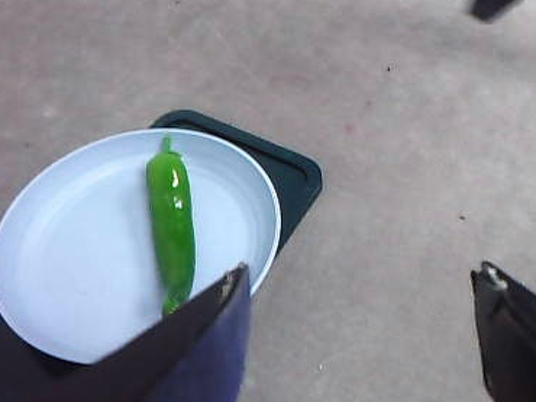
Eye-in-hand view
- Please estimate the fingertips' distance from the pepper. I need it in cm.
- 41.3 cm
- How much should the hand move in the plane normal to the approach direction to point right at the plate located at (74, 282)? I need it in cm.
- 20.9 cm left / 18.1 cm down
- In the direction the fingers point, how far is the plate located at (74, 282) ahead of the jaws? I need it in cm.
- 30.7 cm
